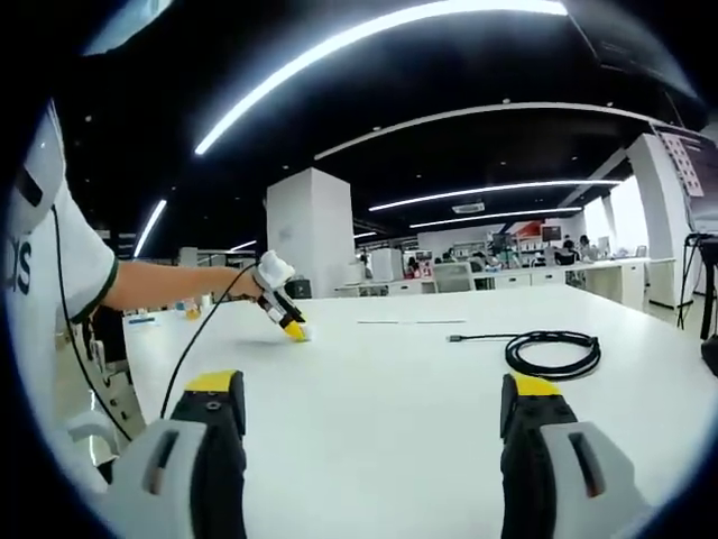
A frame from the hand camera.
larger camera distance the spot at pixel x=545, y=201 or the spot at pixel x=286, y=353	The spot at pixel x=545, y=201
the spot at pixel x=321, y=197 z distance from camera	11 ft
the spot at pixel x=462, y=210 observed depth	16 ft
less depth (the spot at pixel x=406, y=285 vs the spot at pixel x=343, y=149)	The spot at pixel x=406, y=285
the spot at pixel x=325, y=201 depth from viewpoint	12 ft
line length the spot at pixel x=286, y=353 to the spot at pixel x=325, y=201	11 ft
